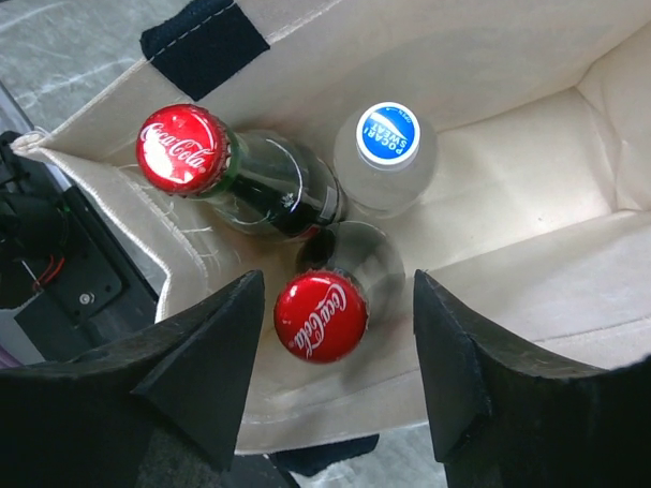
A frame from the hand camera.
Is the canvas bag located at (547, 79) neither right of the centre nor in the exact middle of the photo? no
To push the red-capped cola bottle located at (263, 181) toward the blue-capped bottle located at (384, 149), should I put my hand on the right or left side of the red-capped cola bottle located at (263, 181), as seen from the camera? left
